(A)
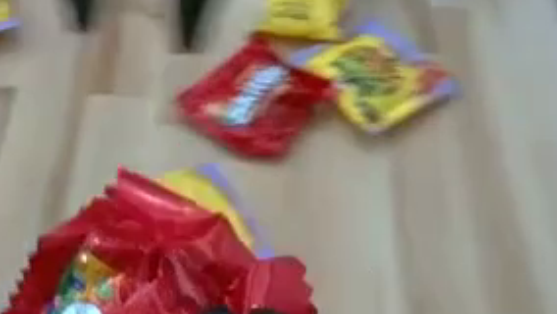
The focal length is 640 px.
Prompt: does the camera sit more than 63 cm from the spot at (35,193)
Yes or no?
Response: no

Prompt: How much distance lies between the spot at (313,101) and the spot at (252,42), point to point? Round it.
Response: 6 cm

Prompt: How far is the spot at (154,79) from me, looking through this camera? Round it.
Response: 39 cm

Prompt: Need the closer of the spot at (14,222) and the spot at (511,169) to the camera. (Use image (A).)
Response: the spot at (14,222)

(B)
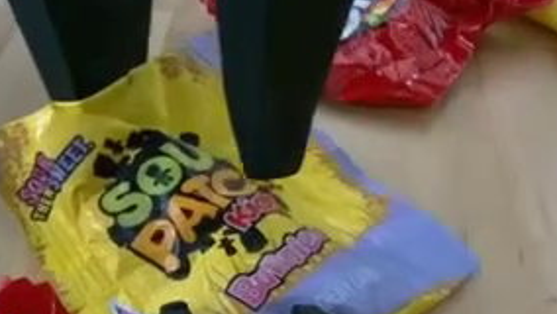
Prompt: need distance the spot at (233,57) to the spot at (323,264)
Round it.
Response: 4 cm

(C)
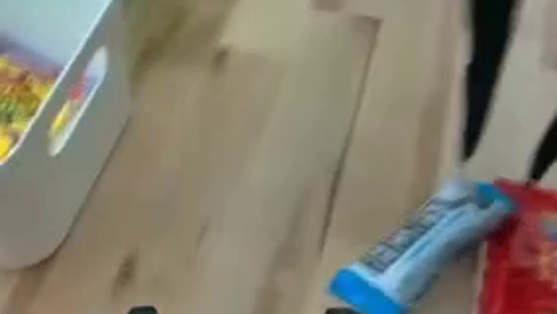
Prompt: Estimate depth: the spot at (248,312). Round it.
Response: 27 cm

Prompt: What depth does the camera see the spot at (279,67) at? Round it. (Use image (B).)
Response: 10 cm

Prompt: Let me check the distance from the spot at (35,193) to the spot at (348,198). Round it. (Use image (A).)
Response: 17 cm

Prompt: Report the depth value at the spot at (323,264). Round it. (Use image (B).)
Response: 12 cm

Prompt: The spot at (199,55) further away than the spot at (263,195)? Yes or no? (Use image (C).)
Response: yes

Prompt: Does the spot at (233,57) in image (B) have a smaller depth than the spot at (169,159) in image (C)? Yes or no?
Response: yes

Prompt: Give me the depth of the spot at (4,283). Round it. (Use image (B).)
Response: 11 cm

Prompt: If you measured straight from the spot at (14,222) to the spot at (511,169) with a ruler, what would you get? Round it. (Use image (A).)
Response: 28 cm

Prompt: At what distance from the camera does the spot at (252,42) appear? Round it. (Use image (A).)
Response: 41 cm

